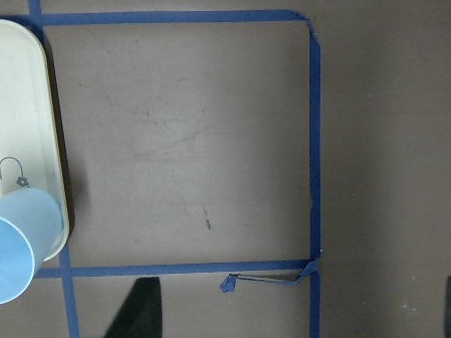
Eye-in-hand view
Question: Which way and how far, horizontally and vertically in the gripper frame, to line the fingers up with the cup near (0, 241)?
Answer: Go 25.6 cm to the left and 8.1 cm down.

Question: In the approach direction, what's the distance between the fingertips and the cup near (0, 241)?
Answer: Roughly 24.4 cm ahead of the tips.

